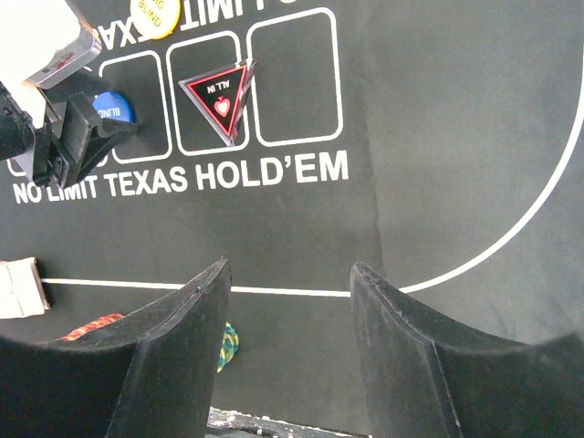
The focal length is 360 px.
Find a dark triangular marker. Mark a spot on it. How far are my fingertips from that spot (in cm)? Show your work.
Where the fingertips would meet: at (288, 270), depth: about 14.9 cm
Dark triangular marker: at (217, 91), depth: about 29.3 cm
Forward = object depth - fingertip depth = 29.3 - 14.9 = 14.4 cm
Right of the fingertips: about -6.0 cm
Down from the fingertips: about -12.7 cm
Distance = sqrt(forward^2 + right^2 + down^2) = sqrt(14.4^2 + (-6.0)^2 + (-12.7)^2) = 20.1 cm
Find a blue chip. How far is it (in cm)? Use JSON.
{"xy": [112, 105], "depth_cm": 33.3}
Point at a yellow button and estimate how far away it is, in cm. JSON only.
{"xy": [155, 17], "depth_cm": 30.3}
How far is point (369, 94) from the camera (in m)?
0.259
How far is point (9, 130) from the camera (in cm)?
22.0
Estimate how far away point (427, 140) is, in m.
0.252
